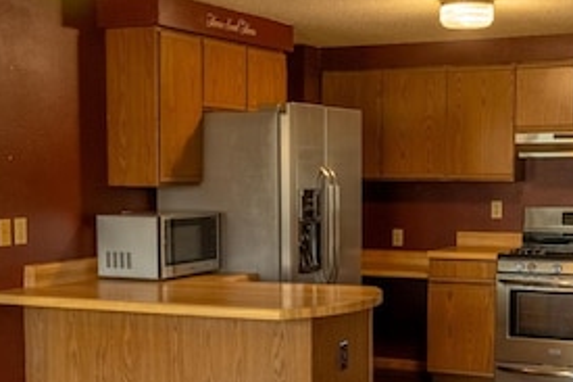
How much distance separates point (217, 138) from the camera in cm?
531

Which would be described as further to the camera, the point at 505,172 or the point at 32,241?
the point at 505,172

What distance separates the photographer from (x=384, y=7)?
18.0 feet

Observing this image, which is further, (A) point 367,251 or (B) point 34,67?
(A) point 367,251

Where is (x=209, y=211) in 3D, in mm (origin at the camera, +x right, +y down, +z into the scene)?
(-385, 106, 5245)

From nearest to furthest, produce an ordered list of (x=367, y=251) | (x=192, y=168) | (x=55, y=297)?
(x=55, y=297) → (x=192, y=168) → (x=367, y=251)

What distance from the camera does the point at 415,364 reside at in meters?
7.13

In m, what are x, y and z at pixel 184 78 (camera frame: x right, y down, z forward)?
(-0.50, -0.55, 5.19)

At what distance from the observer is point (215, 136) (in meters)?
5.31

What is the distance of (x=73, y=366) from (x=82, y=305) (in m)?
0.40

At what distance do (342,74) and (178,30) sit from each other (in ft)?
7.54

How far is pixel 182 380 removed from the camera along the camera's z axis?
13.9 feet

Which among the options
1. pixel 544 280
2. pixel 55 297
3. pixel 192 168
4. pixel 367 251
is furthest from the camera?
pixel 367 251

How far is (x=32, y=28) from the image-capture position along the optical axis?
4.69 meters

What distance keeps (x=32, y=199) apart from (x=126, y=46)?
35.2 inches

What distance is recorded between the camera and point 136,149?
5.08 m

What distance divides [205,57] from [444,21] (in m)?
1.21

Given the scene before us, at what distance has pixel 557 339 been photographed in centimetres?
624

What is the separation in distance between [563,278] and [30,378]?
10.6 ft

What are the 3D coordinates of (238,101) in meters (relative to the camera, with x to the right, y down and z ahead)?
(-0.25, -0.47, 5.62)

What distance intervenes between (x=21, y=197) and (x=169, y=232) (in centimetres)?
68

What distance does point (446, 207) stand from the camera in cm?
729
